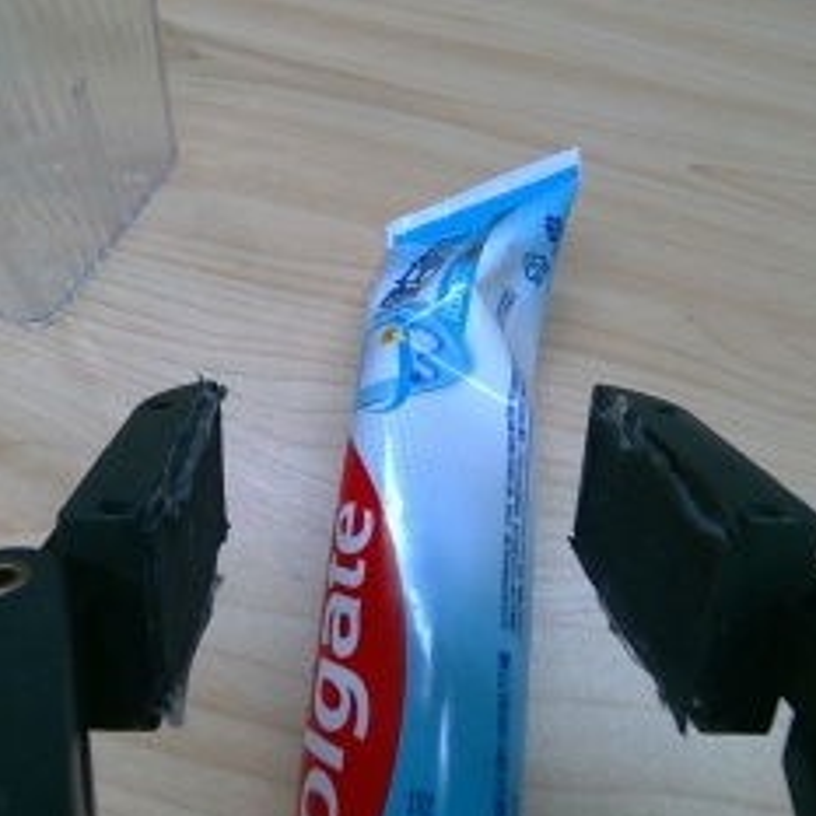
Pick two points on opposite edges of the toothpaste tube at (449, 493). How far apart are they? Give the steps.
True span: about 3.8 cm
Endpoints: (341, 484), (529, 501)
Span in the image = sqrt((529 - 341)^2 + (501 - 484)^2) = 189 px
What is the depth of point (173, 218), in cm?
22.8
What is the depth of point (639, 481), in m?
0.088
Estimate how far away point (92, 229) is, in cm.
20.7
